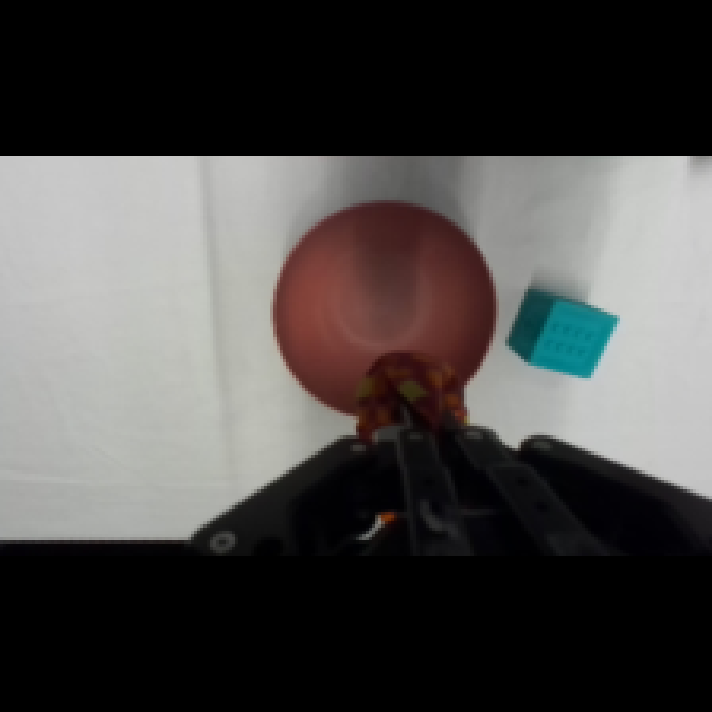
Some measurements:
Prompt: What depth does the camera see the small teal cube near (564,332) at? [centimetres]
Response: 31cm

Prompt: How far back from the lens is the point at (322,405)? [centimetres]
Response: 39cm

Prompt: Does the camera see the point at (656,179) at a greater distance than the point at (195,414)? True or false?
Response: false

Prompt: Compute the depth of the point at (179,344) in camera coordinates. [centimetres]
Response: 37cm

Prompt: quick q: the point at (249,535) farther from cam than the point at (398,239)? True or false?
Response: false

